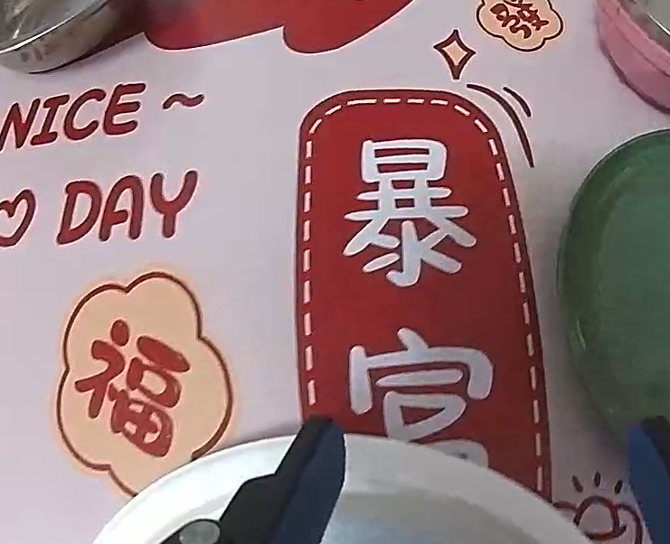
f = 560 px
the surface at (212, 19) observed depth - 283 mm
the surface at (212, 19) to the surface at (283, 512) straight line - 271 mm
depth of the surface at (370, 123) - 251 mm
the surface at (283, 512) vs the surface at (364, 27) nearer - the surface at (283, 512)
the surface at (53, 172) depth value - 253 mm
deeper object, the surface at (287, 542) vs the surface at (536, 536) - the surface at (536, 536)
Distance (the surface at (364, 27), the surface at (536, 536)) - 252 mm
